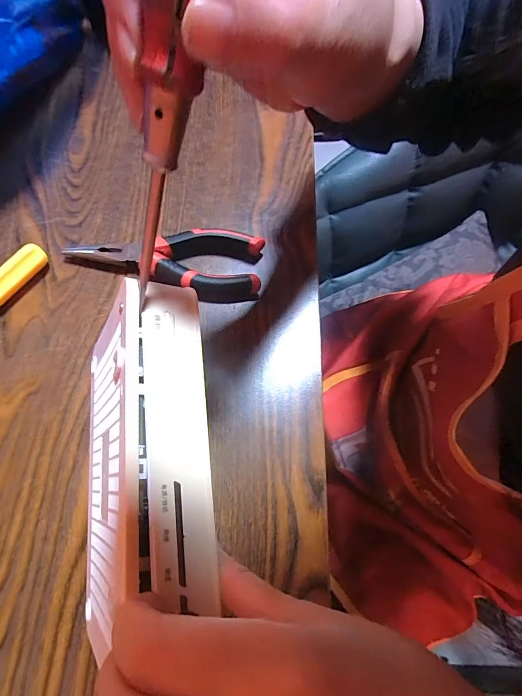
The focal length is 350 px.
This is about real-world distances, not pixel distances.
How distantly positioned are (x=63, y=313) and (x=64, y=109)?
0.21 metres

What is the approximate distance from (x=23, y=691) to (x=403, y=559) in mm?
359

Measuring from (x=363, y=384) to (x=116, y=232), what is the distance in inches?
12.08

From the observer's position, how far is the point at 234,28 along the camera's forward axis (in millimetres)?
96

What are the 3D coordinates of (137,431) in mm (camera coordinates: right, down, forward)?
(-53, 37, 141)

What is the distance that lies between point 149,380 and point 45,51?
345 mm

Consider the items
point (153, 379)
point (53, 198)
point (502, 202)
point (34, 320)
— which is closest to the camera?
point (153, 379)

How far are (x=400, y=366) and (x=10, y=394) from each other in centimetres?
37.2

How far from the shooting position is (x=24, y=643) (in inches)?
7.46

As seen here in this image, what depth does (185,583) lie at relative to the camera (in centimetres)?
12.3

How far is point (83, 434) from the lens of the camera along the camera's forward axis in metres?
0.24

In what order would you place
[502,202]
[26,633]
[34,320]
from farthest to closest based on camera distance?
[502,202], [34,320], [26,633]

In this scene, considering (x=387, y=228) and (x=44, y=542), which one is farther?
(x=387, y=228)

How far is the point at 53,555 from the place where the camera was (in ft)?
0.69

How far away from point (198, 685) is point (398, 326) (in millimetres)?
412

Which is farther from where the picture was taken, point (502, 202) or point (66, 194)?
point (502, 202)

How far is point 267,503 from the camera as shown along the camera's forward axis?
0.775 feet

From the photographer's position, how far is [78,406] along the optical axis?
9.80 inches

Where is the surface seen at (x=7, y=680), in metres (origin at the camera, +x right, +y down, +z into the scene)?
(-0.159, 0.209, 0.181)

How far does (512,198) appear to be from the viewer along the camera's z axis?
584mm

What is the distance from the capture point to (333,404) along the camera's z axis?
41.9 centimetres

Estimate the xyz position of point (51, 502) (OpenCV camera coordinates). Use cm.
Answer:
(-14.9, 11.0, 22.2)

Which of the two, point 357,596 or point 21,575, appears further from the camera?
point 357,596
